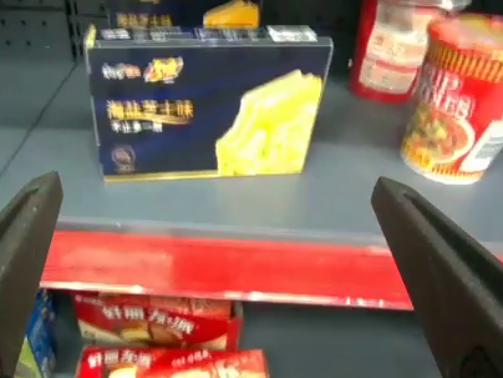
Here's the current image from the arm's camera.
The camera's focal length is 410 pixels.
**Question:** Ignore everything else; how wide is the navy box at (206, 92)?
**Answer:** about 10.8 cm

**Question:** How long do you think the navy box at (206, 92) is?
**Answer:** about 16.0 cm

**Question:** Say the depth of the navy box at (206, 92).
**Answer:** about 27.9 cm

